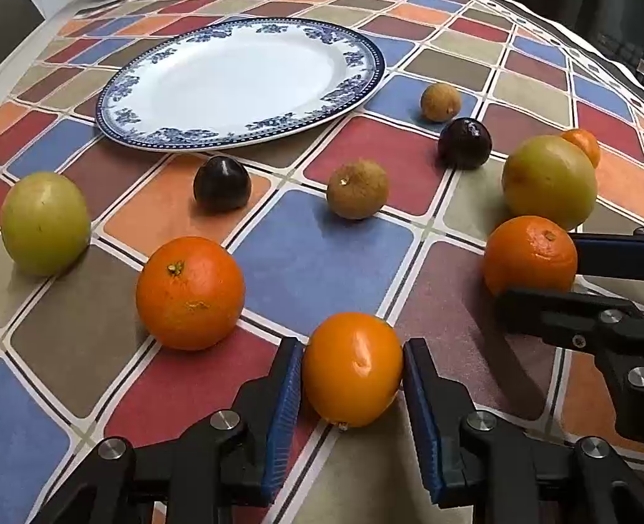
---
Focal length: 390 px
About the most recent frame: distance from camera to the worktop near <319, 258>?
6.4 inches
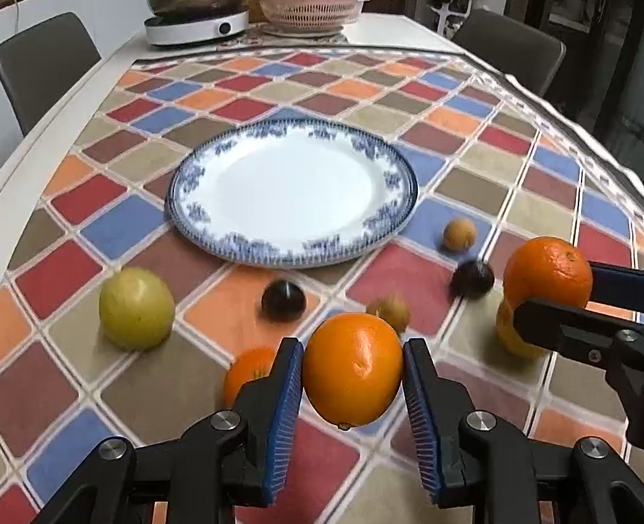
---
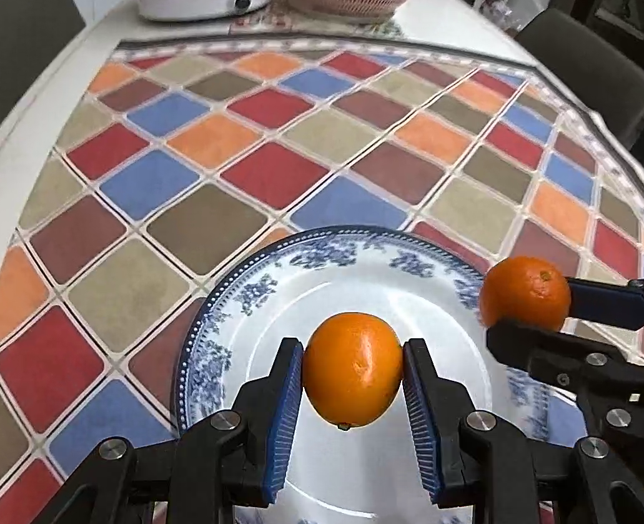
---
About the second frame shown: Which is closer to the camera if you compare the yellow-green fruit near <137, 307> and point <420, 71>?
the yellow-green fruit near <137, 307>
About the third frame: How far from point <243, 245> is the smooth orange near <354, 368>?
6.9 inches
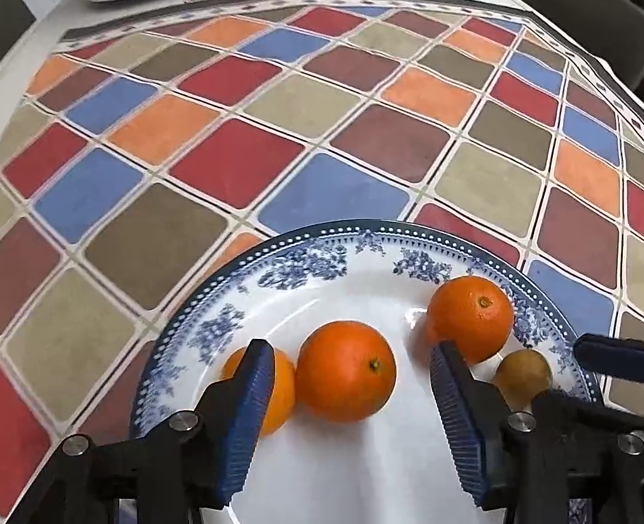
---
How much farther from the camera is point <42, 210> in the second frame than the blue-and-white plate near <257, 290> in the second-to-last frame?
3.2 inches
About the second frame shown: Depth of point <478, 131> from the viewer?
17.7 inches
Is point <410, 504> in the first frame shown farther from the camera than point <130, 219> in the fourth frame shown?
nope
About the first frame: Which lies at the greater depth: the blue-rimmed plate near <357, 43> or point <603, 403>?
the blue-rimmed plate near <357, 43>
